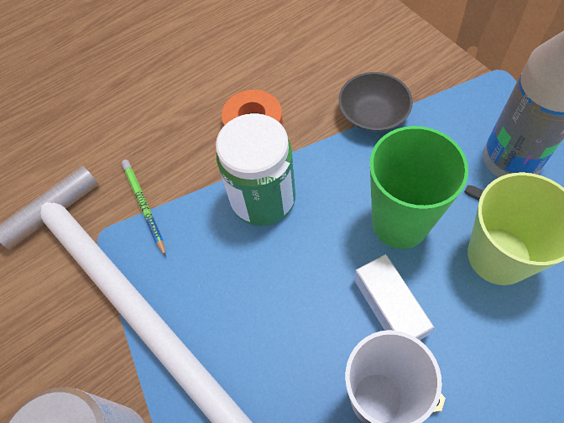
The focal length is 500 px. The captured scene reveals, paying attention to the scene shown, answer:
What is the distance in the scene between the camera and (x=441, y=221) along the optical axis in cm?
52.5

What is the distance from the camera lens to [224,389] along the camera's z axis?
0.462 m

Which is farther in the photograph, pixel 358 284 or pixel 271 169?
pixel 358 284

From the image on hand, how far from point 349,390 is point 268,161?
203 millimetres

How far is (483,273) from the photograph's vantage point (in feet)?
1.575

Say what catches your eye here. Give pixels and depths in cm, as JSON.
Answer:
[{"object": "cup", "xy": [415, 180], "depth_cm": 50.4}, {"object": "bottle", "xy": [552, 92], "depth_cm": 42.0}, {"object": "jar", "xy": [257, 169], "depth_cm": 44.2}]

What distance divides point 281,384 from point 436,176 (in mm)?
244

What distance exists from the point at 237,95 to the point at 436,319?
33.6 centimetres

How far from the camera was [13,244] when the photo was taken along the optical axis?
533 mm

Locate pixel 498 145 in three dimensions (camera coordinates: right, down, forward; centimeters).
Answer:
(22.7, -6.9, 51.7)

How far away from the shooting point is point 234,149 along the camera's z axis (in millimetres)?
453

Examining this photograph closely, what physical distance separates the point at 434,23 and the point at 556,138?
0.526 meters

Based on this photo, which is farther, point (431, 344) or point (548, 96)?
point (431, 344)

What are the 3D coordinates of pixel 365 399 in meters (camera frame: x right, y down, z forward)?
(0.075, 0.168, 0.445)

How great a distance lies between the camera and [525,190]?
0.460 m

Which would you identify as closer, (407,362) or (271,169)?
(407,362)

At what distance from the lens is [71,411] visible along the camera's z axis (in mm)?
357

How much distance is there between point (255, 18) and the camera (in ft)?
2.243
